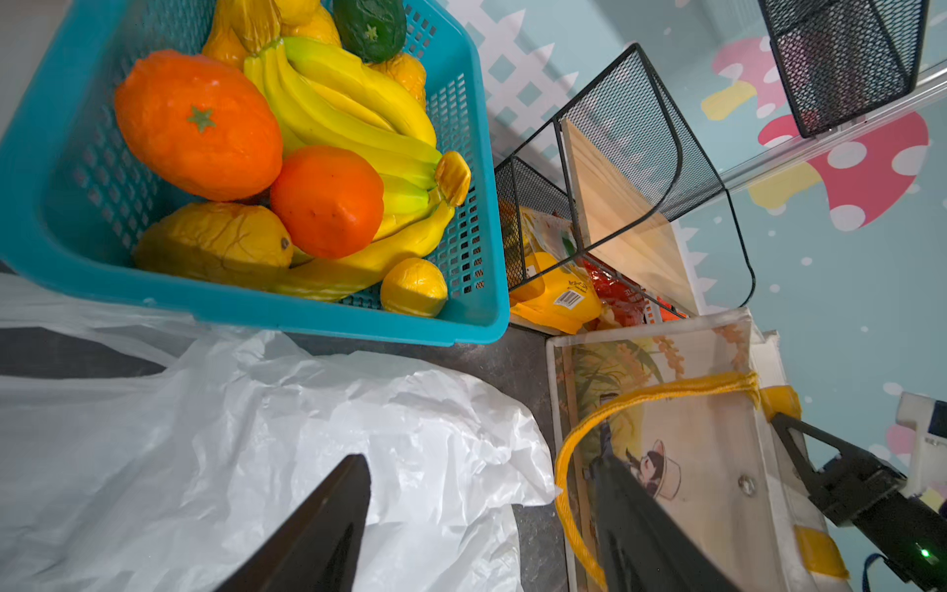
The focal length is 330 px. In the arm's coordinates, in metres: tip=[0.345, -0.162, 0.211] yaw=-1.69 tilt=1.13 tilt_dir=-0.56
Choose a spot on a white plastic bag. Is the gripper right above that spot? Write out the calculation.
White plastic bag: pixel (156, 473)
Where the gripper would land: (301, 478)
Error right in the picture ≈ -0.064 m
Error up in the picture ≈ 0.002 m
Picture right, in the arm's axes = (cos(yaw), sin(yaw)) = (cos(-1.69), sin(-1.69)) = (-0.119, -0.993)
Picture up, in the arm's axes = (-sin(yaw), cos(yaw)) = (0.993, -0.119)
Move = error right · picture right + error up · picture up = -0.064 · (-0.119, -0.993) + 0.002 · (0.993, -0.119) = (0.010, 0.063) m
Goal = tip + move = (0.345, -0.162) + (0.010, 0.063) = (0.355, -0.099) m
Length of the move = √(0.010² + 0.063²) = 0.064 m
Lined up (within 0.02 m)? 0.064 ≥ 0.02, so no
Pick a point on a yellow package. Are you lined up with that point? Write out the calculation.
Yellow package: pixel (557, 301)
Where the gripper would land: (301, 478)
Error right in the picture ≈ 0.221 m
Error up in the picture ≈ 0.163 m
Picture right, in the arm's axes = (cos(yaw), sin(yaw)) = (cos(-1.69), sin(-1.69)) = (-0.119, -0.993)
Picture up, in the arm's axes = (-sin(yaw), cos(yaw)) = (0.993, -0.119)
Move = error right · picture right + error up · picture up = 0.221 · (-0.119, -0.993) + 0.163 · (0.993, -0.119) = (0.136, -0.239) m
Goal = tip + move = (0.345, -0.162) + (0.136, -0.239) = (0.481, -0.401) m
Length of the move = √(0.136² + (-0.239)²) = 0.275 m
Lined up (within 0.02 m)? 0.275 ≥ 0.02, so no
